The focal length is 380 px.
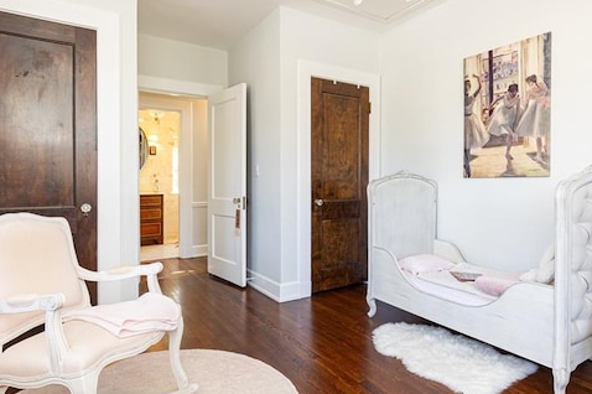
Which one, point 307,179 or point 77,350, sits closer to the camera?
point 77,350

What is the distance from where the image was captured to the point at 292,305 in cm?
343

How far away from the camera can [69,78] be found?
2.51 meters

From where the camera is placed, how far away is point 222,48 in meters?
4.56

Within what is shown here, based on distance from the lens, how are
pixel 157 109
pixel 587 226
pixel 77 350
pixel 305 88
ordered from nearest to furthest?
pixel 77 350, pixel 587 226, pixel 305 88, pixel 157 109

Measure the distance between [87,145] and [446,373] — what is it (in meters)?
2.63

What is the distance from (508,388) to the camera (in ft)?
6.52

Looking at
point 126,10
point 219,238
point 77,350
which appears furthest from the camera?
point 219,238

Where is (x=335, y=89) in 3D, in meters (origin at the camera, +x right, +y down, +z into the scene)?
(0.39, -1.07, 3.77)

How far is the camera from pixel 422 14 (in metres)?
3.49

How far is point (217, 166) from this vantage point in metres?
4.38

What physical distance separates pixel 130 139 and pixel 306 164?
157 centimetres

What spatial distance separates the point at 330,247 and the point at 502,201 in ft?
5.34

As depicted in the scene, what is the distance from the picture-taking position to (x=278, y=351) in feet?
8.20

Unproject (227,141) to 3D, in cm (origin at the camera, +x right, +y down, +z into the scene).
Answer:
(-74, -60, 414)

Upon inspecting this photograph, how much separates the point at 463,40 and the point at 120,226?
306 cm

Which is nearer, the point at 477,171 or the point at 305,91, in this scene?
the point at 477,171

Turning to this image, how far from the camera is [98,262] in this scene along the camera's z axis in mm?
2626

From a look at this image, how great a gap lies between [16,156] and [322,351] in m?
2.26

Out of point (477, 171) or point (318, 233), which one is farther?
point (318, 233)

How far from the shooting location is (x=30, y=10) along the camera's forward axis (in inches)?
94.0

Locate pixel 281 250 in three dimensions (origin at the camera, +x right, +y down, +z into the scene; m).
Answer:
(-0.13, 0.50, 3.58)

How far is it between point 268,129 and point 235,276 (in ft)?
5.11
